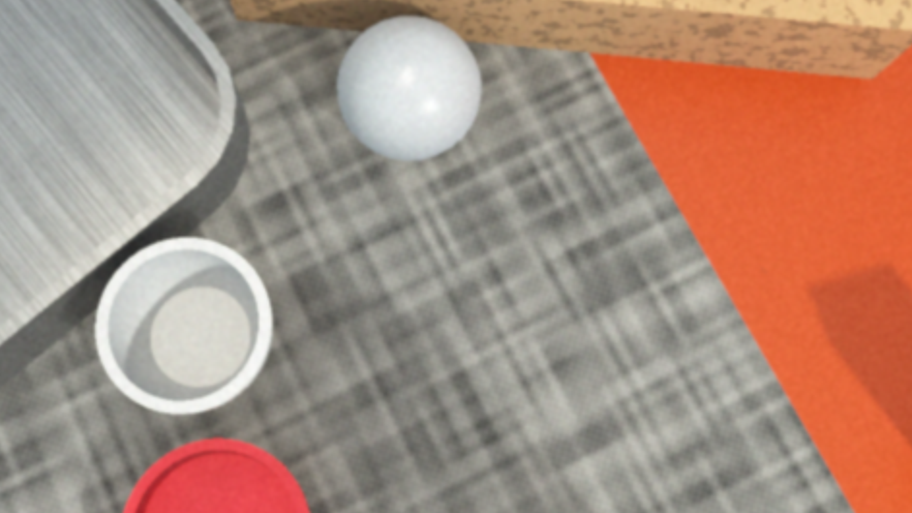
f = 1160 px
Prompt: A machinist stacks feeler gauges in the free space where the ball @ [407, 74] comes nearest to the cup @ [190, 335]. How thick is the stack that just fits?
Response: 5.0 cm.

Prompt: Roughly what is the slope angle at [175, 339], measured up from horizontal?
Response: 0°.

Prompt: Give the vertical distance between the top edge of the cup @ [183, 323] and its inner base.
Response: 2.8 cm.

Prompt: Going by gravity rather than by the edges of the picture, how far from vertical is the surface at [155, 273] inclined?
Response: 10°.

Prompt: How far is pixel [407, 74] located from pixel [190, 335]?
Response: 10.0 cm.

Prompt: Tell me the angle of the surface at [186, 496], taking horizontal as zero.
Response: 0°.

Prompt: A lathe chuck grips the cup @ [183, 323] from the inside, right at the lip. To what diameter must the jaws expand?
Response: 4.2 cm.

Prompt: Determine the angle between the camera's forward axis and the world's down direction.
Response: 11°.

